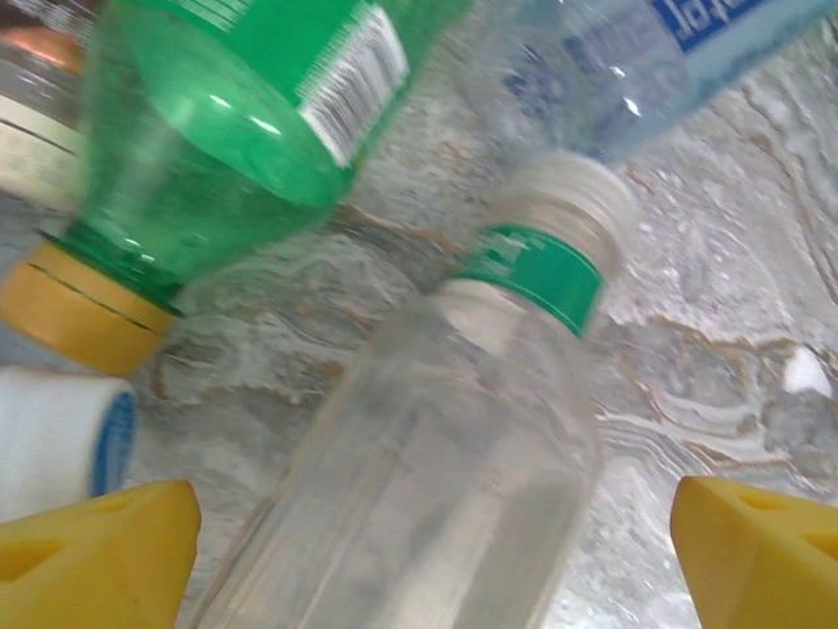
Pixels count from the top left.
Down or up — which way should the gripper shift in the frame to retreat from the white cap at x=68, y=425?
down
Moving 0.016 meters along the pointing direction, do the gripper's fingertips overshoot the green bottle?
no
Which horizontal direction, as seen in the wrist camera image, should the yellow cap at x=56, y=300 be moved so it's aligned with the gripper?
right
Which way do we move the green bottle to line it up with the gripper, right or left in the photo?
right
